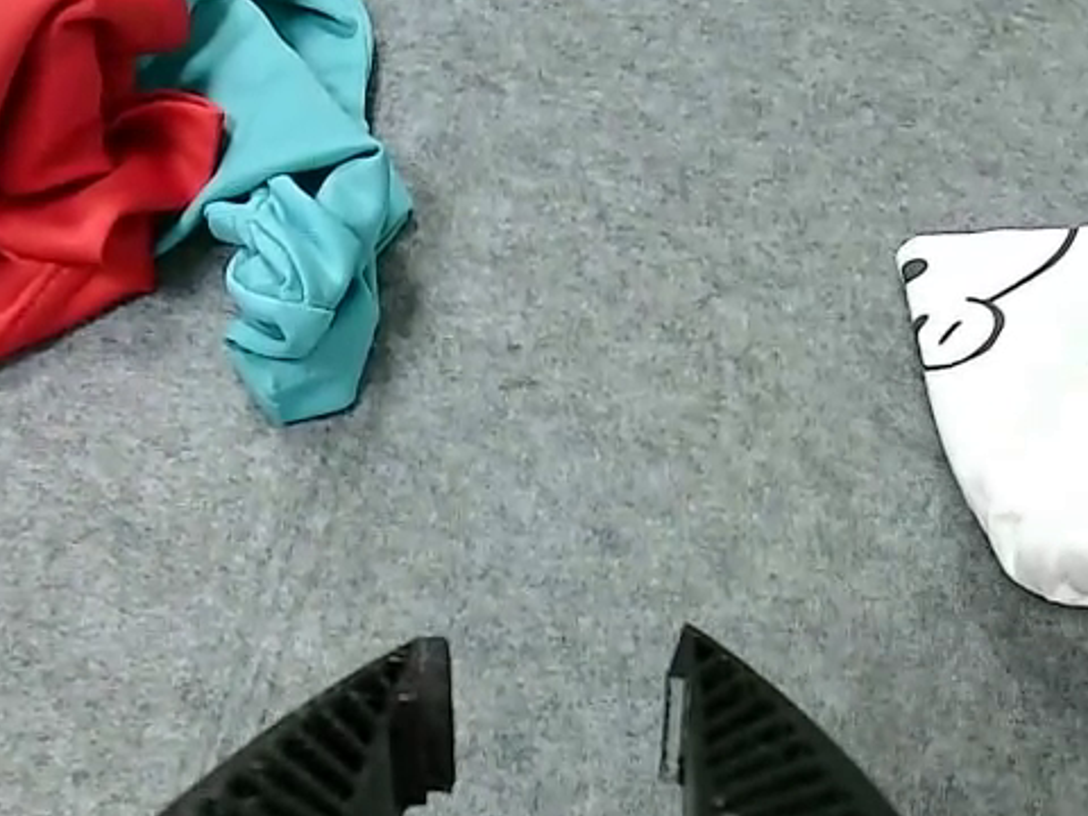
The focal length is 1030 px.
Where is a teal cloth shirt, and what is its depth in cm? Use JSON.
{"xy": [307, 198], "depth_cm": 30.7}
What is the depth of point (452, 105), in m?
0.375
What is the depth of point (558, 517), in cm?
31.1
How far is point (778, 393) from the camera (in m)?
0.330
